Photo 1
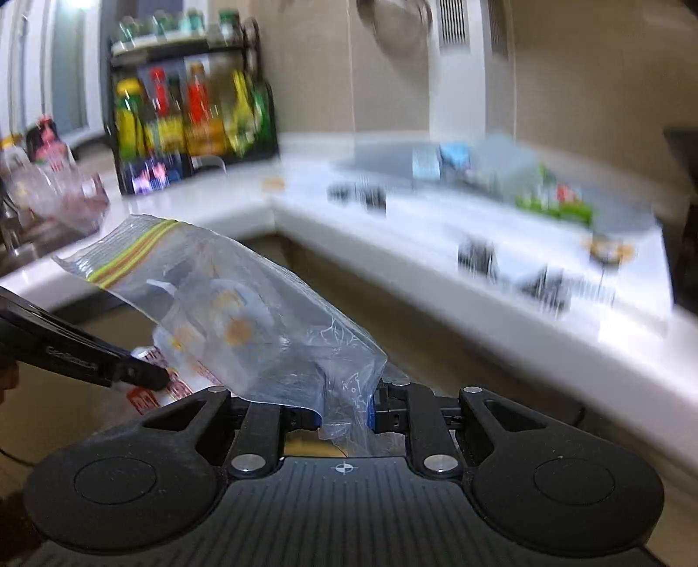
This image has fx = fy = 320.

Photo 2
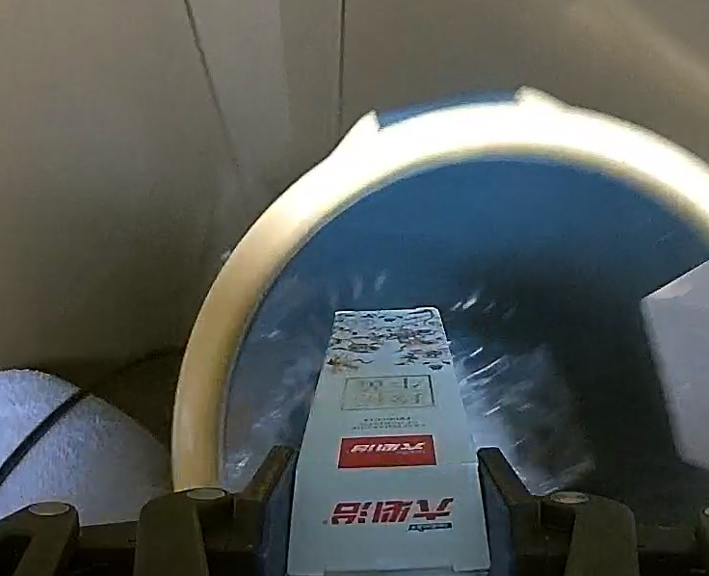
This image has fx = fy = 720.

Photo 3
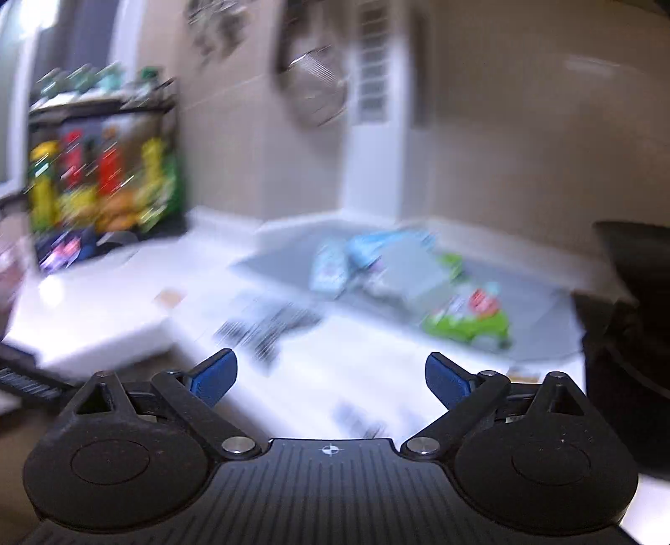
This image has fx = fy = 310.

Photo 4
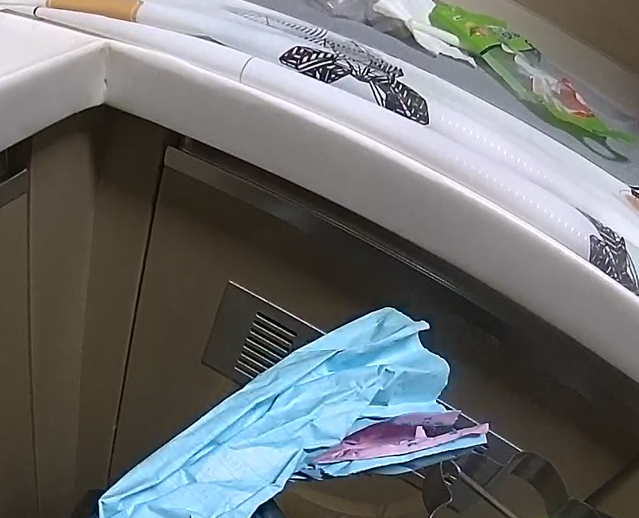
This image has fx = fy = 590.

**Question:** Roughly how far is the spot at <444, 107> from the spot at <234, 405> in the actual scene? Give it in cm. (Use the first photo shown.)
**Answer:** 71.8 centimeters

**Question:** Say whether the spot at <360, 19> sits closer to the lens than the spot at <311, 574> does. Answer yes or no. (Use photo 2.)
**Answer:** No

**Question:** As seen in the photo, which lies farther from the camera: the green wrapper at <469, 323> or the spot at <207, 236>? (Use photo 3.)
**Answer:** The spot at <207, 236>

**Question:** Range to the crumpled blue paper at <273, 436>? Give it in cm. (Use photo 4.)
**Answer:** 13.2 centimeters

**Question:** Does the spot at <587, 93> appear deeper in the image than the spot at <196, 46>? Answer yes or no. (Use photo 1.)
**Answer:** No

